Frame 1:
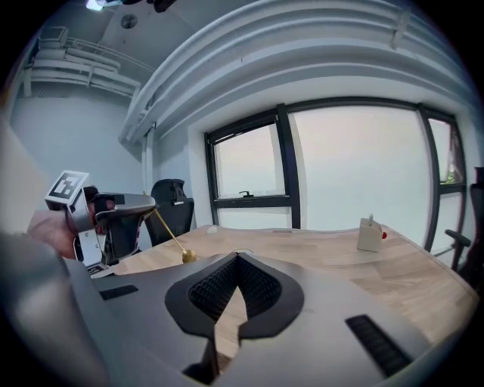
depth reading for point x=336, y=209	0.808 meters
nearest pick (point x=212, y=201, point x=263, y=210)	Point x=263, y=210
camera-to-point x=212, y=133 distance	1.231 meters
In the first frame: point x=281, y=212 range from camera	1.007 meters
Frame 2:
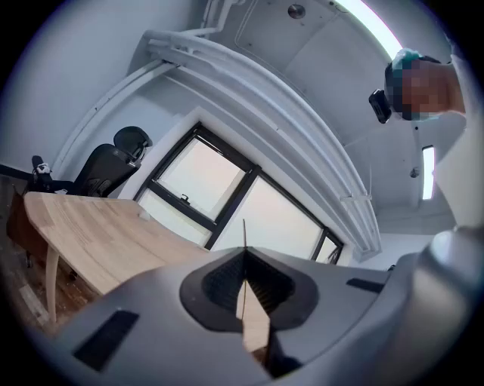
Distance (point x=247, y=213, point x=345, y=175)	1.171 meters
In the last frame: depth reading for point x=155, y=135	0.758 meters
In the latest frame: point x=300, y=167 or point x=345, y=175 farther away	Point x=300, y=167
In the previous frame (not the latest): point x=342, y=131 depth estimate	0.715 meters
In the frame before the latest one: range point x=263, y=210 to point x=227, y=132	0.903 meters
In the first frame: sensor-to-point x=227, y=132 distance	1.139 meters
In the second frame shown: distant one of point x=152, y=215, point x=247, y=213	Point x=247, y=213
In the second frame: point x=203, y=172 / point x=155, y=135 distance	0.592 meters
